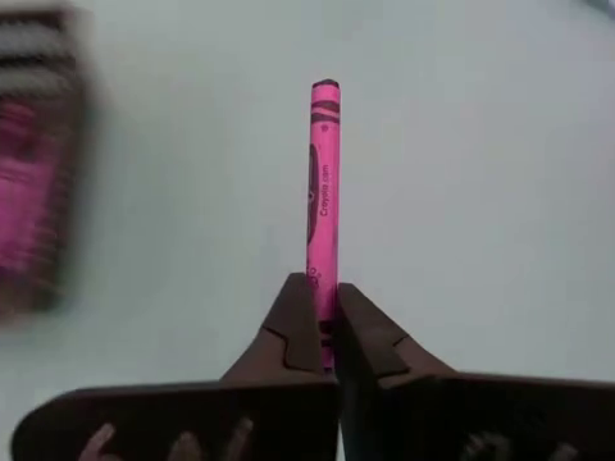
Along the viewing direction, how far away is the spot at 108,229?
about 211 mm
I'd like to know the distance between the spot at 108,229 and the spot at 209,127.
about 79 mm
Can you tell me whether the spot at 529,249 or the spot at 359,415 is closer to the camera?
the spot at 359,415
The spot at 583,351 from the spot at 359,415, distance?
about 166 mm
